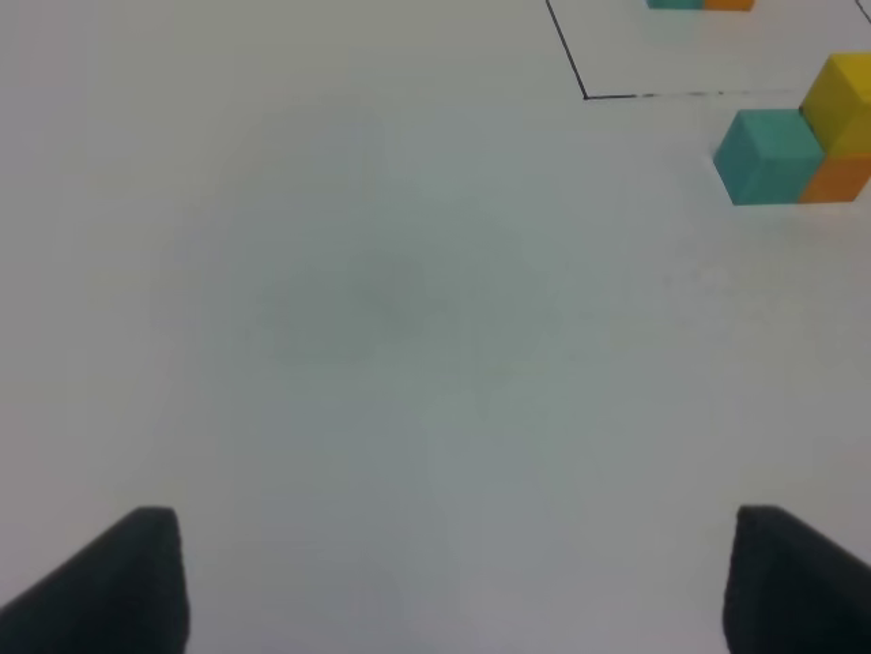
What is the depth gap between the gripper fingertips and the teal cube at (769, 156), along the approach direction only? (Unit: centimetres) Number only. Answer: 36.7
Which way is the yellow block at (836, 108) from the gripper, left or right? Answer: right
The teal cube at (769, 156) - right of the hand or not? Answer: yes
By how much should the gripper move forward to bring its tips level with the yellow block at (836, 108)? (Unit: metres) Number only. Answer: 0.370
